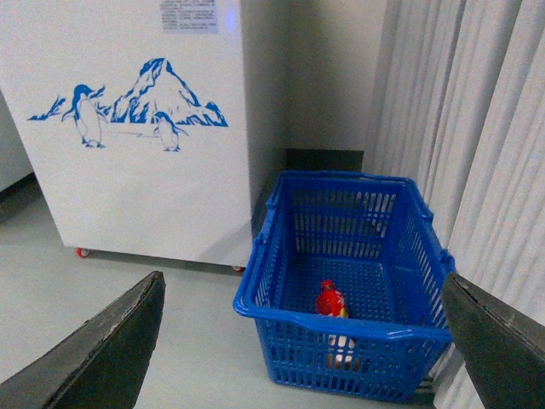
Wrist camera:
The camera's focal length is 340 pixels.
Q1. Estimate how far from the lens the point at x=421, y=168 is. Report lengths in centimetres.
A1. 71 cm

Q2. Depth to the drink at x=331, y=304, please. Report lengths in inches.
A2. 29 in

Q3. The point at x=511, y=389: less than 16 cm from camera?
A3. yes

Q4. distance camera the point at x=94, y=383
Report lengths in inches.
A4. 3 in

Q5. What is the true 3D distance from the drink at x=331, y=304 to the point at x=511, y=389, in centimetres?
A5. 68 cm

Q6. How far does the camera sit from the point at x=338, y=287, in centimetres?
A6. 82 cm

